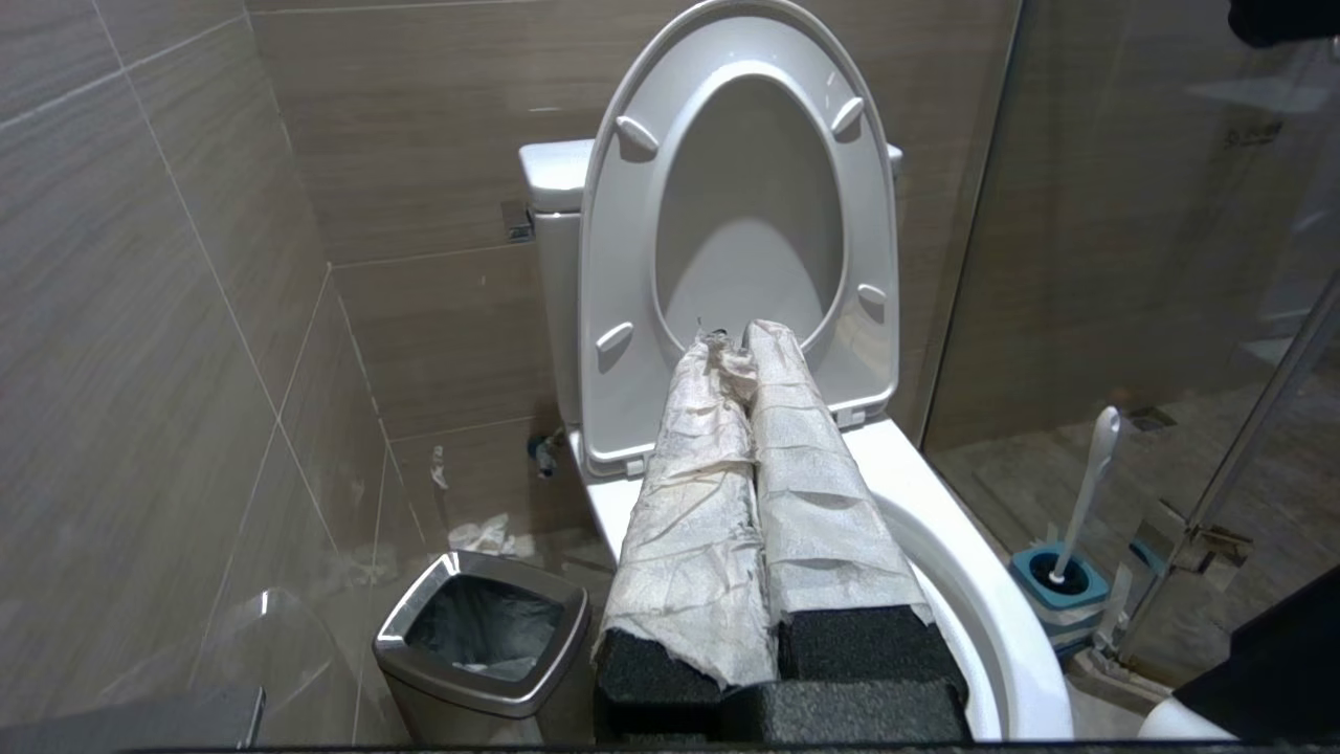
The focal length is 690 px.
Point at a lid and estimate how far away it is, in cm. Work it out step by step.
Pixel: (737, 200)
Edges: (582, 236), (894, 236)
Span in the image = 894 - 582 = 312 px
Actual span ≈ 34.4 cm
Depth = focal length · actual span / span in the image = 690 · 34.4 / 312 = 76.1 cm
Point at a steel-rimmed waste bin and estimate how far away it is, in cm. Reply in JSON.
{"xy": [476, 645], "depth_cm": 91.4}
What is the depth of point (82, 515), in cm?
35.4
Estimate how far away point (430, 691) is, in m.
0.751
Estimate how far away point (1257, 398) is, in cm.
73.0
